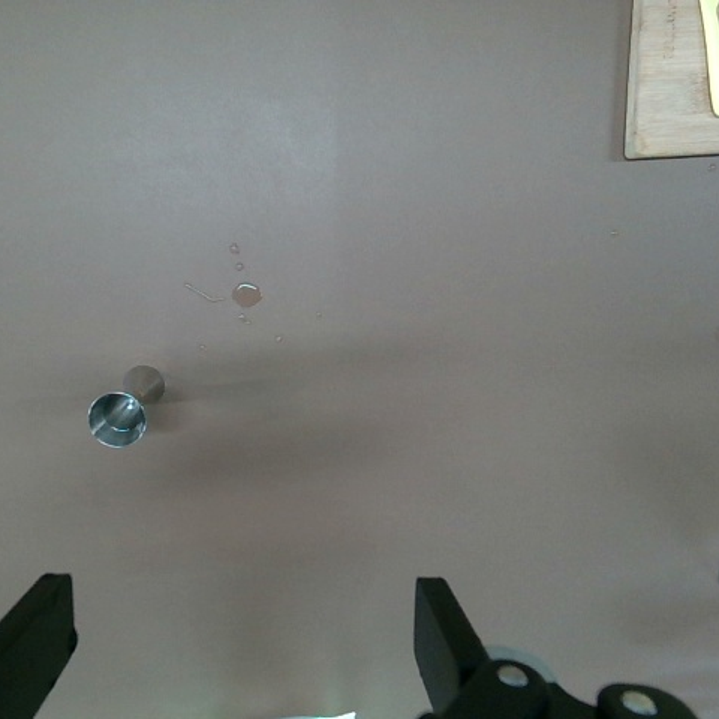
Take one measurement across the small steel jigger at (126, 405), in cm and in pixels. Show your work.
Real span ≈ 4.0 cm
Endpoints: (113, 392), (146, 425)
Span in the image = √((146 − 113)² + (425 − 392)²) = 47 px
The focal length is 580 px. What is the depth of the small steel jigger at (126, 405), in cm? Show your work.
Distance from the camera = focal length × real span ÷ span in the image = 580 × 4.0 ÷ 47 = 49.4 cm
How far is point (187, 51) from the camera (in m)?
0.52
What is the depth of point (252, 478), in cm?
61.8
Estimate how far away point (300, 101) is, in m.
0.53
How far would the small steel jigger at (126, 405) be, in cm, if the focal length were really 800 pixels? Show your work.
Distance from the camera = focal length × real span ÷ span in the image = 800 × 4.0 ÷ 47 = 68.1 cm
